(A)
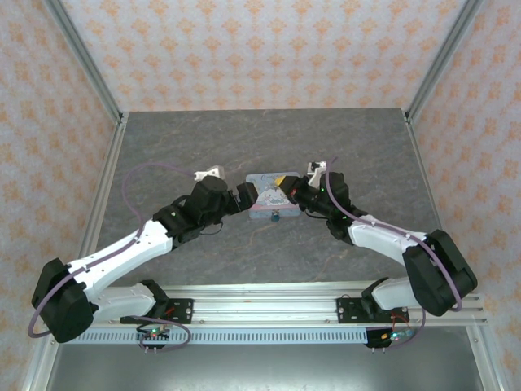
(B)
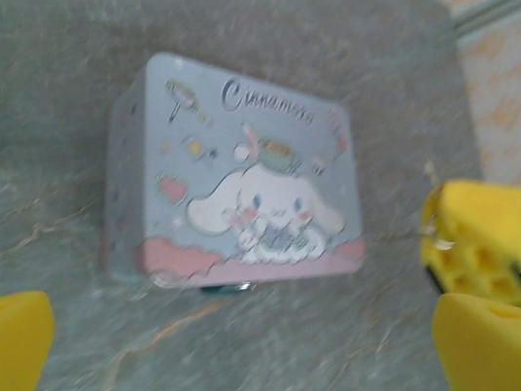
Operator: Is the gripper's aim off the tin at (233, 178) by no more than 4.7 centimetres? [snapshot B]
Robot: yes
